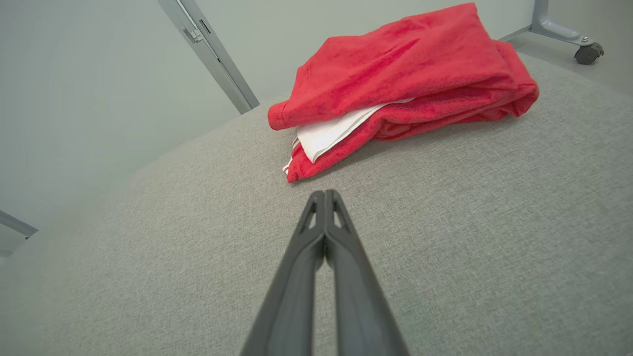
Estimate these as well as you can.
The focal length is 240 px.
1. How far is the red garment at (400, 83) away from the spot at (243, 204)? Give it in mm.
184
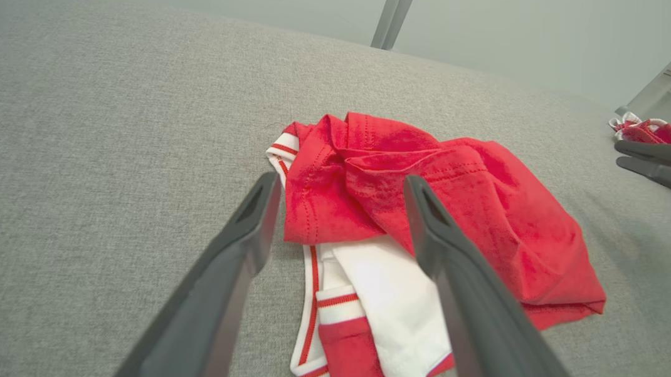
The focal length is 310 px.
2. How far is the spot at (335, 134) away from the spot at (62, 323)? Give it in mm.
168
